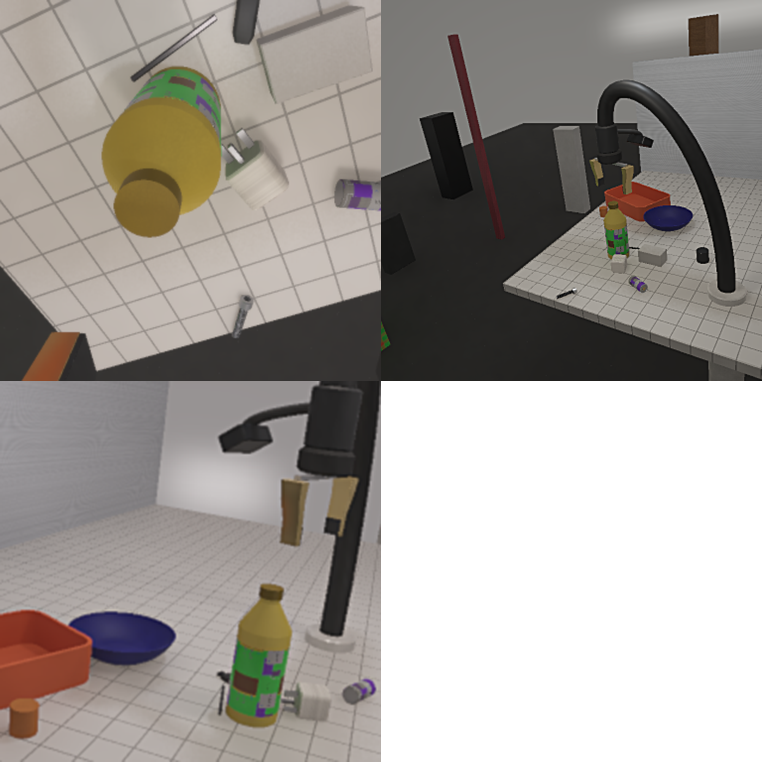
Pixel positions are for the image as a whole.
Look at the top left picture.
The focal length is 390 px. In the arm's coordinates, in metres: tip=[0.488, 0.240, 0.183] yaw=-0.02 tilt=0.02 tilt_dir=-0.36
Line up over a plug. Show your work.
Plug: pixel (253, 172)
Spot straight below the gripper: (226, 135)
Offset right in the image ≈ 0.021 m
Offset up in the image ≈ -0.019 m
Image right, in the arm's axes = (cos(yaw), sin(yaw)) = (cos(-0.02), sin(-0.02)) = (1.000, -0.020)
Image up, in the arm's axes = (-sin(yaw), cos(yaw)) = (0.020, 1.000)
Move = offset right * image right + offset up * image up = 0.021 * (1.000, -0.020) + (-0.019) * (0.020, 1.000) = (0.021, -0.019) m
Goal = tip + move = (0.488, 0.240) + (0.021, -0.019) = (0.509, 0.221) m
Distance to move = sqrt(0.021^2 + (-0.019)^2) = 0.028 m
Lined up to begin with (within 0.02 m)? 0.028 >= 0.02, so no
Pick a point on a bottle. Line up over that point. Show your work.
Bottle: pixel (164, 150)
Spot straight below the gripper: (226, 135)
Offset right in the image ≈ -0.032 m
Offset up in the image ≈ 0.041 m, ignoring height (the point only appears below the landing spot because of the viewpoint)
Image right, in the arm's axes = (cos(yaw), sin(yaw)) = (cos(-0.02), sin(-0.02)) = (1.000, -0.020)
Image up, in the arm's axes = (-sin(yaw), cos(yaw)) = (0.020, 1.000)
Move = offset right * image right + offset up * image up = -0.032 * (1.000, -0.020) + 0.041 * (0.020, 1.000) = (-0.031, 0.042) m
Goal = tip + move = (0.488, 0.240) + (-0.031, 0.042) = (0.457, 0.282) m
Distance to move = sqrt((-0.031)^2 + 0.042^2) = 0.052 m
Lined up to begin with (within 0.02 m)? 0.052 >= 0.02, so no
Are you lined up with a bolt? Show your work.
Bolt: pixel (241, 314)
Spot straight below the gripper: (226, 135)
Offset right in the image ≈ 0.012 m
Offset up in the image ≈ -0.201 m
Image right, in the arm's axes = (cos(yaw), sin(yaw)) = (cos(-0.02), sin(-0.02)) = (1.000, -0.020)
Image up, in the arm's axes = (-sin(yaw), cos(yaw)) = (0.020, 1.000)
Move = offset right * image right + offset up * image up = 0.012 * (1.000, -0.020) + (-0.201) * (0.020, 1.000) = (0.008, -0.201) m
Goal = tip + move = (0.488, 0.240) + (0.008, -0.201) = (0.496, 0.039) m
Distance to move = sqrt(0.008^2 + (-0.201)^2) = 0.201 m
Lined up (within 0.02 m)? 0.201 >= 0.02, so no
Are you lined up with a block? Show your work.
Block: pixel (315, 53)
Spot straight below the gripper: (226, 135)
Offset right in the image ≈ 0.063 m
Offset up in the image ≈ 0.069 m
Image right, in the arm's axes = (cos(yaw), sin(yaw)) = (cos(-0.02), sin(-0.02)) = (1.000, -0.020)
Image up, in the arm's axes = (-sin(yaw), cos(yaw)) = (0.020, 1.000)
Move = offset right * image right + offset up * image up = 0.063 * (1.000, -0.020) + 0.069 * (0.020, 1.000) = (0.064, 0.068) m
Goal = tip + move = (0.488, 0.240) + (0.064, 0.068) = (0.552, 0.308) m
Distance to move = sqrt(0.064^2 + 0.068^2) = 0.093 m
Lined up (within 0.02 m)? 0.093 >= 0.02, so no
